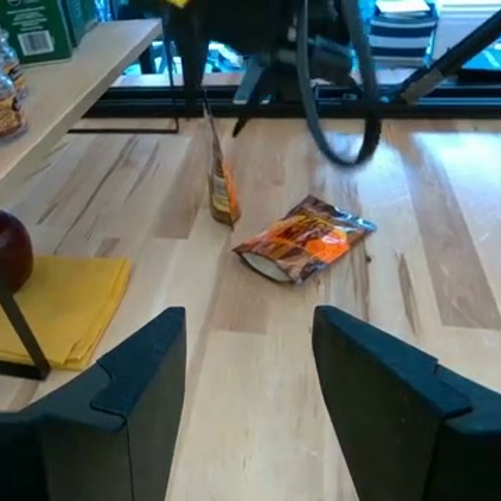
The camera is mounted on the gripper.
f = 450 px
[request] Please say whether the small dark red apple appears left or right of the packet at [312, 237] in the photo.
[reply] Left.
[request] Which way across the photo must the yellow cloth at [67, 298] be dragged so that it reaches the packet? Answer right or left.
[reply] Right.
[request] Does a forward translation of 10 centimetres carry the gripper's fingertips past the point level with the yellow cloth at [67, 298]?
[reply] Nope.
